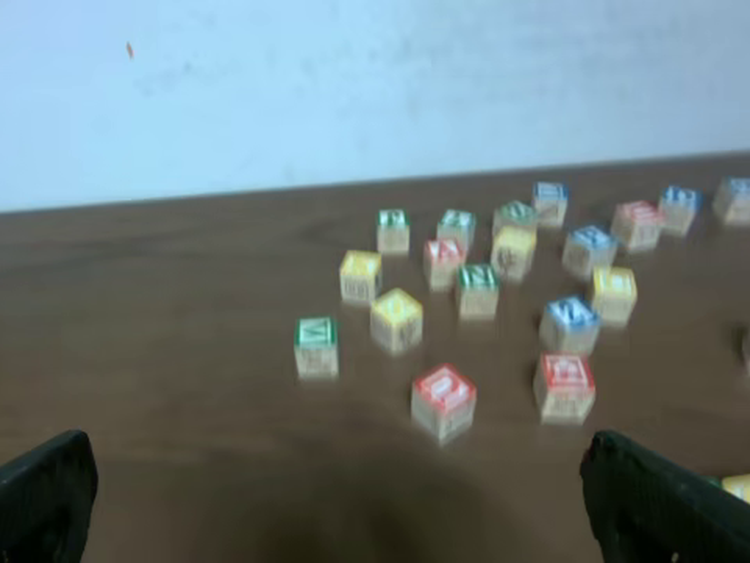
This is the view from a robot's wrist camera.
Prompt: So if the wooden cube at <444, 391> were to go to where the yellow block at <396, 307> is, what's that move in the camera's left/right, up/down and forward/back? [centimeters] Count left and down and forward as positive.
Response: [2.3, -5.0, 6.4]

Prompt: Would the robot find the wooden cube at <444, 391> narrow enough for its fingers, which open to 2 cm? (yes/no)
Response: No

